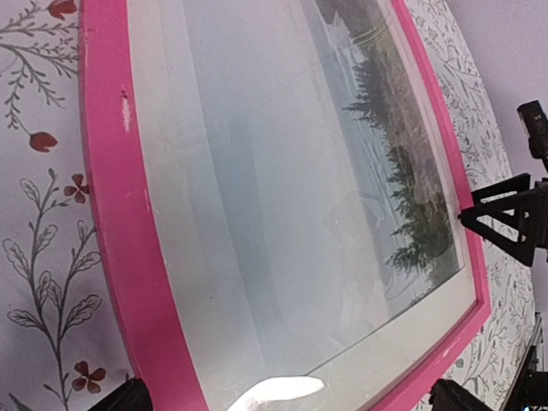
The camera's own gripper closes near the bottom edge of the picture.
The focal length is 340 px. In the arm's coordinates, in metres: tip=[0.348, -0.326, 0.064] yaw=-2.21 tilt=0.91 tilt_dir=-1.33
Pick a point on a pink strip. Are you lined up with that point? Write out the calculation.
Pink strip: pixel (143, 302)
Spot straight below the gripper: (206, 370)
Error right in the image ≈ -0.031 m
Error up in the image ≈ 0.030 m
Image right, in the arm's axes = (cos(yaw), sin(yaw)) = (cos(-2.21), sin(-2.21)) = (-0.597, -0.803)
Image up, in the arm's axes = (-sin(yaw), cos(yaw)) = (0.803, -0.597)
Move = error right × image right + error up × image up = -0.031 × (-0.597, -0.803) + 0.030 × (0.803, -0.597) = (0.043, 0.007) m
Target = tip + move = (0.348, -0.326) + (0.043, 0.007) = (0.391, -0.319) m
Length of the move = √(0.043² + 0.007²) = 0.044 m
Lined up (within 0.02 m)? 0.044 ≥ 0.02, so no
